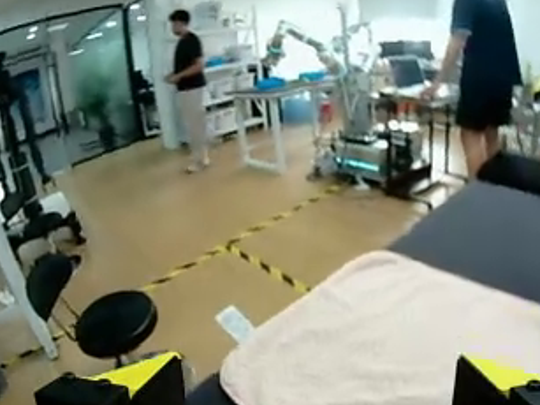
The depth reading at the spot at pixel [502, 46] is 1.4 m.
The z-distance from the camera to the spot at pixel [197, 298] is 1.7 m.
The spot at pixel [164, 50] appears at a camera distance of 3.5 m.
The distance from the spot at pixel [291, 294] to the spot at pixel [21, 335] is 1.4 m.
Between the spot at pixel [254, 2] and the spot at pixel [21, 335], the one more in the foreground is the spot at pixel [21, 335].
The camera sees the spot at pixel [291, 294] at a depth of 1.6 m.
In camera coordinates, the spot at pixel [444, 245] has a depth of 0.6 m.
